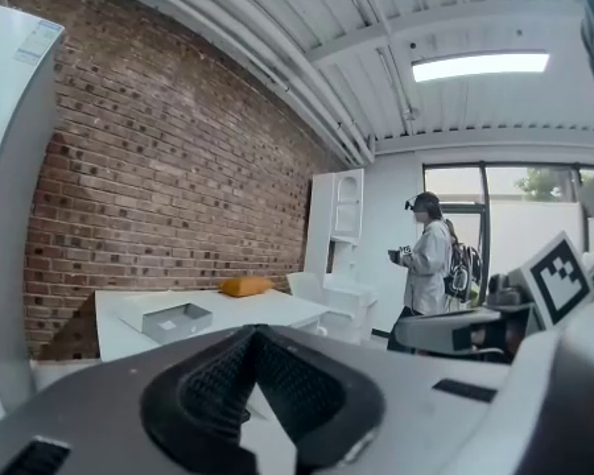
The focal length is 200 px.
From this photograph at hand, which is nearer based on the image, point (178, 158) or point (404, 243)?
point (178, 158)

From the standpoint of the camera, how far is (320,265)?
1980 mm

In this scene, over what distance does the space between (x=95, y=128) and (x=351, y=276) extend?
283.3 cm

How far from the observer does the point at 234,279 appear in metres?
1.172

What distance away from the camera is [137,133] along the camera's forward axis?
75.0cm

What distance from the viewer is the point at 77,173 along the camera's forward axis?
20.82 inches

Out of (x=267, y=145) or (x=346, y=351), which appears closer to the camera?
(x=346, y=351)

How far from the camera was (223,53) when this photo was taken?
114.5 centimetres

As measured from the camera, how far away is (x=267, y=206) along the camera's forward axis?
1650mm

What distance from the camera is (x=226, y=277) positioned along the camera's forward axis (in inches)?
52.24

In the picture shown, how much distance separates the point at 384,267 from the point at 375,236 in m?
0.449

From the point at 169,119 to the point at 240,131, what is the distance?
22.53 inches

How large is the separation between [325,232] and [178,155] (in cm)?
146.5

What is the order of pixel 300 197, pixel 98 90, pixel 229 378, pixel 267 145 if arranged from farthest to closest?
pixel 300 197 → pixel 267 145 → pixel 98 90 → pixel 229 378

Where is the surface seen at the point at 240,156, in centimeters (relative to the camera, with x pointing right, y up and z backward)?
(-40.0, 60.9, -137.1)

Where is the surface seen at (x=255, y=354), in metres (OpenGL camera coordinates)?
(-0.021, -0.066, -0.102)

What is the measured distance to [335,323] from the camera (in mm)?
1851

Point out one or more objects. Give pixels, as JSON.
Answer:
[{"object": "long white ceiling lamp", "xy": [482, 65]}, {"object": "tall window", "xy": [524, 189]}]
